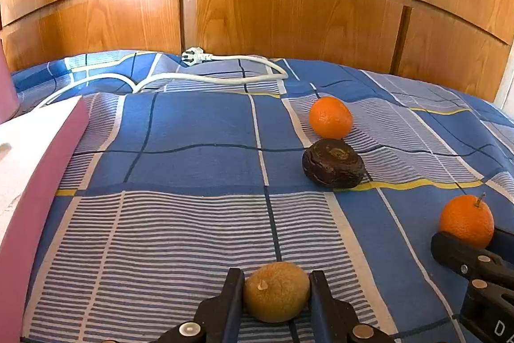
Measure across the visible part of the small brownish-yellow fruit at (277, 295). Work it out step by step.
Actual span ≈ 2.5 cm
Opposite edges: (277, 261), (277, 323)
Apparent span = 323 - 261 = 62 px
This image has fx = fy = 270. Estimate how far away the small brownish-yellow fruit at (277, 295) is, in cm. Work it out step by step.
Depth = focal length · actual span / apparent span = 270 · 2.5 / 62 = 10.9 cm
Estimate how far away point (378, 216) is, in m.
0.161
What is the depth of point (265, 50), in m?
0.394
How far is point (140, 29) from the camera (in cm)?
32.4
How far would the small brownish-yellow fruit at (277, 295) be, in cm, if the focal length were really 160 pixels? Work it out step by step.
Depth = focal length · actual span / apparent span = 160 · 2.5 / 62 = 6.5 cm
